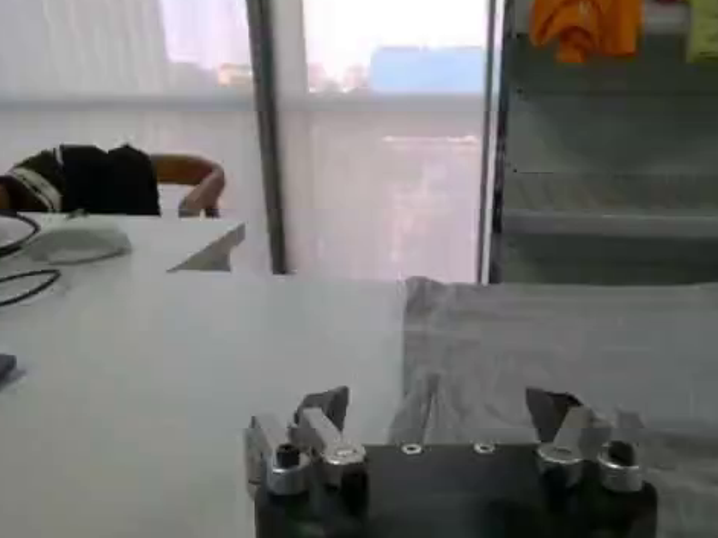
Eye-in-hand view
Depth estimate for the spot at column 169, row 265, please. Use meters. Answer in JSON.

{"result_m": 0.56}

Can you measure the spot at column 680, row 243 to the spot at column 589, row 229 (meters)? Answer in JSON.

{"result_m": 0.50}

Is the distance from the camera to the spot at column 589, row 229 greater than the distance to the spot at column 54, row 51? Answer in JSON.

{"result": false}

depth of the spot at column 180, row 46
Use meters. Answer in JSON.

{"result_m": 1.68}

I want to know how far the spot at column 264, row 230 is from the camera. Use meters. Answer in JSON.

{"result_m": 1.81}

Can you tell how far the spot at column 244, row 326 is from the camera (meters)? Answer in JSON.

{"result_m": 0.41}

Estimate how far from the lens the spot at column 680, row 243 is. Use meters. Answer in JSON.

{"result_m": 1.25}

